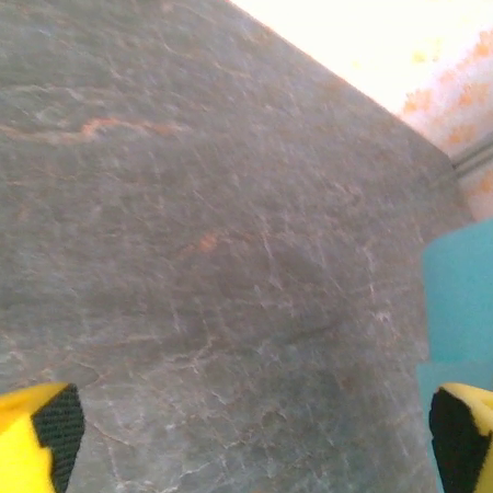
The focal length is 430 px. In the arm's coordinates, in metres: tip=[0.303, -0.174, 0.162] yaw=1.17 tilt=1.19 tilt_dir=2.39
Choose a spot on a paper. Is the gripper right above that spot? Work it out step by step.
Paper: at (477, 291)
Where the gripper would land: (35, 476)
Gap right in the picture ≈ 0.237 m
Gap up in the picture ≈ 0.125 m
Picture right, in the arm's axes = (cos(yaw), sin(yaw)) = (cos(1.17), sin(1.17)) = (0.390, 0.921)
Picture up, in the arm's axes = (-sin(yaw), cos(yaw)) = (-0.921, 0.390)
Move = gap right × picture right + gap up × picture up = 0.237 × (0.390, 0.921) + 0.125 × (-0.921, 0.390) = (-0.023, 0.267) m
Target = tip + move = (0.303, -0.174) + (-0.023, 0.267) = (0.280, 0.093) m
Distance to move = √((-0.023)² + 0.267²) = 0.268 m
Lined up (within 0.02 m)? 0.268 ≥ 0.02, so no
